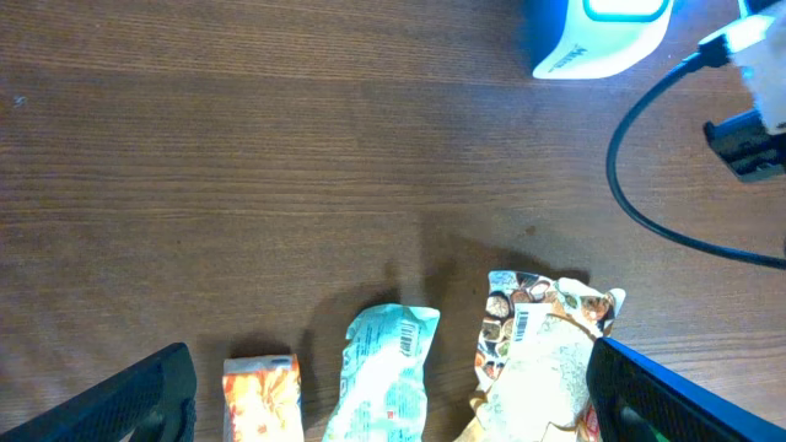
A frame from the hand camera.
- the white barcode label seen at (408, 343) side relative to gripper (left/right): right
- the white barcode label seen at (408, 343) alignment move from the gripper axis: right: 0.4 inches and down: 5.3 inches
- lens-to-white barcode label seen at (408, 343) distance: 11.4 inches
